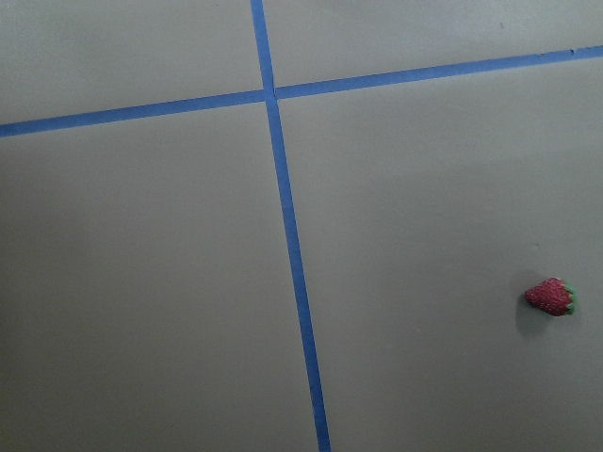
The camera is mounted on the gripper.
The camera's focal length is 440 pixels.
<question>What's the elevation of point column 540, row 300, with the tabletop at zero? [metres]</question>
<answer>about 0.018 meters</answer>
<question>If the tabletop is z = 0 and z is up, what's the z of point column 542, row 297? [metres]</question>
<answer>about 0.021 meters</answer>
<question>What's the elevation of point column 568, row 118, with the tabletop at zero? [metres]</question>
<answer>about 0.000 meters</answer>
